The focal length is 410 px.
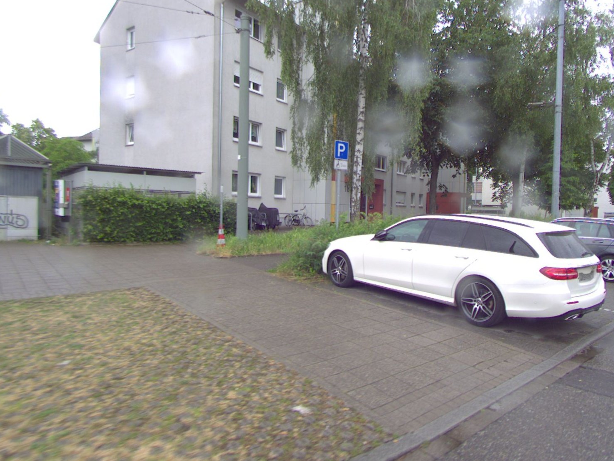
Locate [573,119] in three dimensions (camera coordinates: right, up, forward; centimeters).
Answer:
(1317, 528, 1952)

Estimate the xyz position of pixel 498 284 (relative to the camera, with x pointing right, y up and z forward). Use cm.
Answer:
(255, -69, 536)

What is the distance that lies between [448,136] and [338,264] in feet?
61.6

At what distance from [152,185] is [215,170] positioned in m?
5.58

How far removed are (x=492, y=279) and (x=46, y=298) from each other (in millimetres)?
6291

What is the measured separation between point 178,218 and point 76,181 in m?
3.82

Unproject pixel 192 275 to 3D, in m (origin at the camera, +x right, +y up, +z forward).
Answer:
(-2.22, -0.83, 8.25)

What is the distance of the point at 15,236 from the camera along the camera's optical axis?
45.1ft

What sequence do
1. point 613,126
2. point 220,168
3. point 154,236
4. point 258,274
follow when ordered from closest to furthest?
point 258,274 → point 154,236 → point 220,168 → point 613,126

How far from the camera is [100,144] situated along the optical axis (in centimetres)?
2642

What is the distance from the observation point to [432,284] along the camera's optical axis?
6217 mm

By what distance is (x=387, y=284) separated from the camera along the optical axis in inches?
275

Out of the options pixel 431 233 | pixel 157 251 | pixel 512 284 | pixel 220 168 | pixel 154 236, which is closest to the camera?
pixel 512 284

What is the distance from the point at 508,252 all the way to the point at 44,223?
15815 mm

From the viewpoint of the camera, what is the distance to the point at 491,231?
18.5 feet

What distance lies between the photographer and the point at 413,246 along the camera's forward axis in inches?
257

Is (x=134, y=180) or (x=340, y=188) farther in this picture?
(x=340, y=188)

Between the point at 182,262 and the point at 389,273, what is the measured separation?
5.12 meters

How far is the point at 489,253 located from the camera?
5.56 m

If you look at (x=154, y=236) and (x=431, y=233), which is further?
(x=154, y=236)

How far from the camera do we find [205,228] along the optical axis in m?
14.7

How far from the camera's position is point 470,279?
569cm

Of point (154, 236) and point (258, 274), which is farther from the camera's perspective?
point (154, 236)
